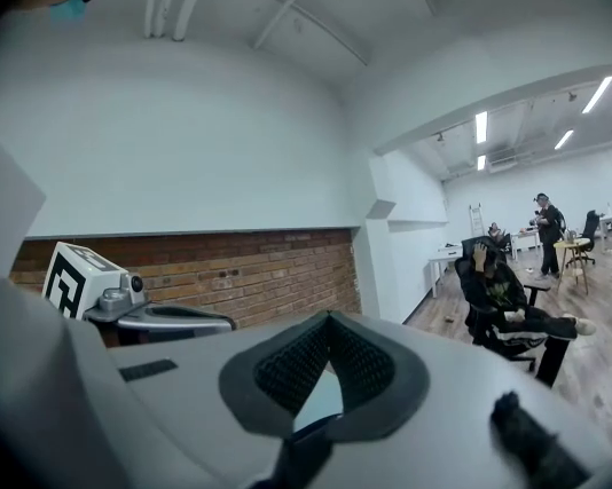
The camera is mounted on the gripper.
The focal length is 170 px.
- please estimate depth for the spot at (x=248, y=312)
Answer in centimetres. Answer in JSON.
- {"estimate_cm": 104}
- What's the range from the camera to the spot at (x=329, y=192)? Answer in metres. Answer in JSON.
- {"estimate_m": 1.36}
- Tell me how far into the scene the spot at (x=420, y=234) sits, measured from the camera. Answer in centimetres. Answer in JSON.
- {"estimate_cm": 301}
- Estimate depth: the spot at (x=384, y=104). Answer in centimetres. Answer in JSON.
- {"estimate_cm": 124}
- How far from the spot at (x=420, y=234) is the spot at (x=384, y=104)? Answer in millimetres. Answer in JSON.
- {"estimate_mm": 2607}
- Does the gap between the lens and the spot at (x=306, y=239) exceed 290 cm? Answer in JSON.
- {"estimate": false}
